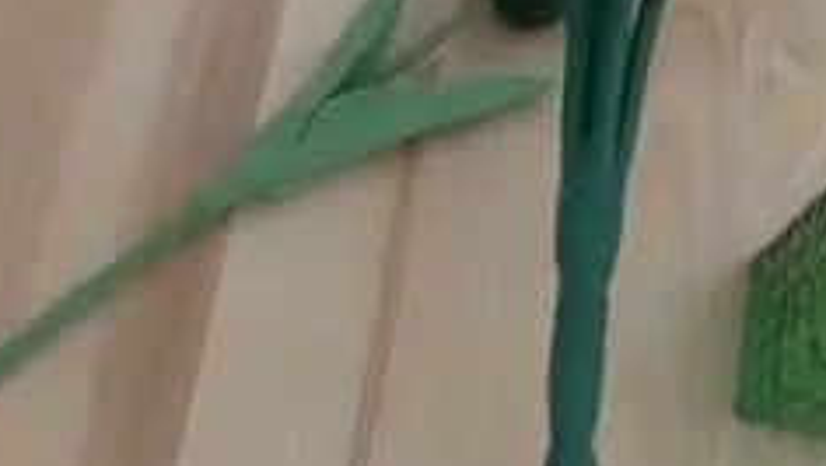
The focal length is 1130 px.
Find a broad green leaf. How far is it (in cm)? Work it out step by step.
Location: (386, 113)
Edges: (259, 167), (497, 74)
Apparent size = sqrt((497 - 259)^2 + (167 - 74)^2) = 256 px
Physical size: about 7.5 cm
Distance = focal length * physical size / apparent size = 1130 * 7.5 / 256 = 33.1 cm
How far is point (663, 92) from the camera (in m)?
0.344
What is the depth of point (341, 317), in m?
0.301
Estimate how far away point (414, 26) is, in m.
0.331
